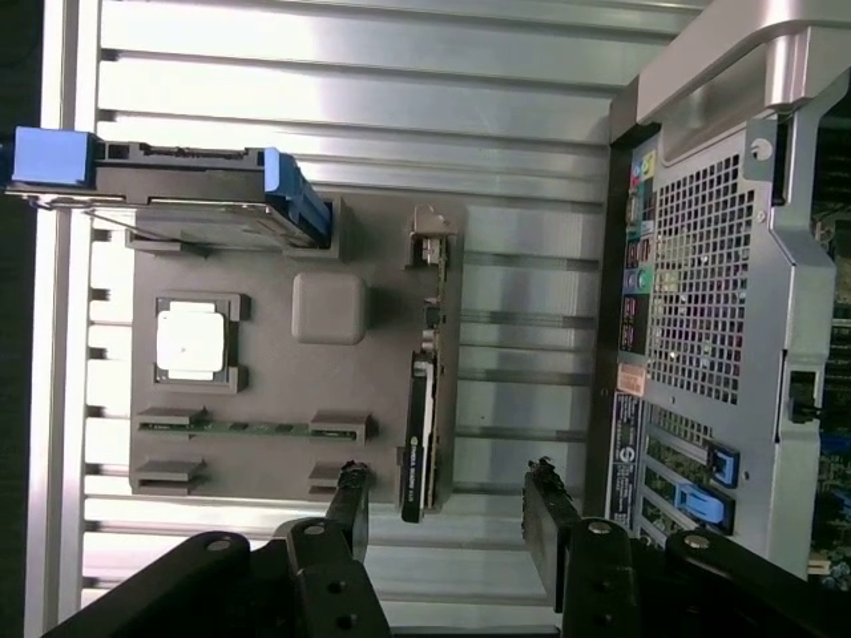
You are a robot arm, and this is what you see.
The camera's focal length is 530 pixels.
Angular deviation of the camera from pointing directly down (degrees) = 2
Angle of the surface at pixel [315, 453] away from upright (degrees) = 87
